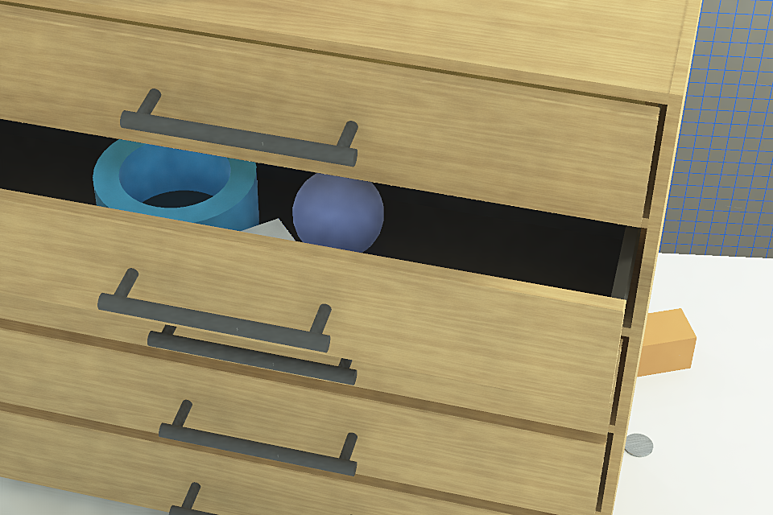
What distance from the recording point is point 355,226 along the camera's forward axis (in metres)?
1.058

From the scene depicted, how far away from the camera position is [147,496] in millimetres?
1290

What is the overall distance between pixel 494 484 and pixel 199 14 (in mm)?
420

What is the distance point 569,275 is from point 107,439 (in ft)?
1.324

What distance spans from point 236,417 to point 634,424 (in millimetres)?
381

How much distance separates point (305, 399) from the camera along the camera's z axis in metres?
1.164

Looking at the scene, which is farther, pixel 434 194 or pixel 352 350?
pixel 434 194

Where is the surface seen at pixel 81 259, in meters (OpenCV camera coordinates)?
(-0.196, 0.001, 1.028)

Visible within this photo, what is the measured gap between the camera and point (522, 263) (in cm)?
109.6

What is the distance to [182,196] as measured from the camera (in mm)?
1144

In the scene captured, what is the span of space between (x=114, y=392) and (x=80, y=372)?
0.096 feet

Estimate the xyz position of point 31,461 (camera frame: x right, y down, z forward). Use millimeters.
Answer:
(-288, 166, 1297)

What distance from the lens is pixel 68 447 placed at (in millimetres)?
1273

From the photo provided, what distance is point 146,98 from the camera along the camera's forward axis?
39.22 inches

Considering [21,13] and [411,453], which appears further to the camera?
[411,453]

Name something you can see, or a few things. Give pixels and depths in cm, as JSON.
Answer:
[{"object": "ball", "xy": [338, 212], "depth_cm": 105.4}]

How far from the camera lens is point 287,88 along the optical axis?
97.7cm
